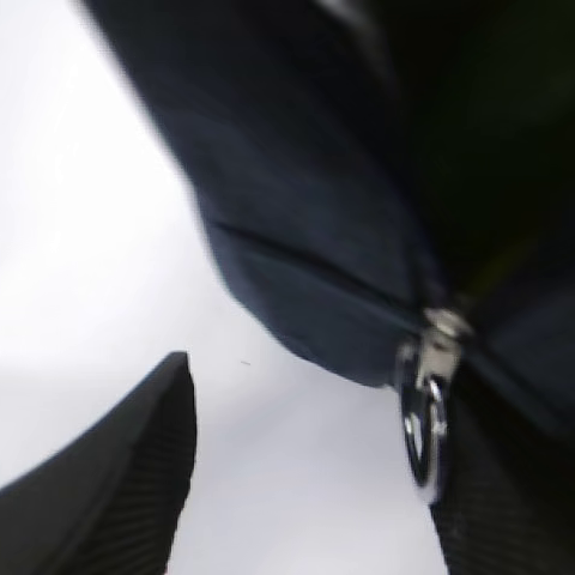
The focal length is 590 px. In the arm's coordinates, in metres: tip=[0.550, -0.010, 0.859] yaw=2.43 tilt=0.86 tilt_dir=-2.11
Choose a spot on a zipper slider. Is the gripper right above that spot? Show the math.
Zipper slider: pixel (429, 362)
Where the gripper would land: (353, 442)
Gap right in the picture: about 0.025 m
Gap up in the picture: about 0.003 m
Picture right, in the arm's axes = (cos(yaw), sin(yaw)) = (cos(2.43), sin(2.43)) = (-0.757, 0.653)
Picture up, in the arm's axes = (-sin(yaw), cos(yaw)) = (-0.653, -0.757)
Move = gap right * picture right + gap up * picture up = 0.025 * (-0.757, 0.653) + 0.003 * (-0.653, -0.757) = (-0.021, 0.014) m
New position = tip + move = (0.550, -0.010) + (-0.021, 0.014) = (0.529, 0.004) m
Length of the move = sqrt((-0.021)^2 + 0.014^2) = 0.025 m
Lined up (within 0.02 m)? 0.025 >= 0.02, so no
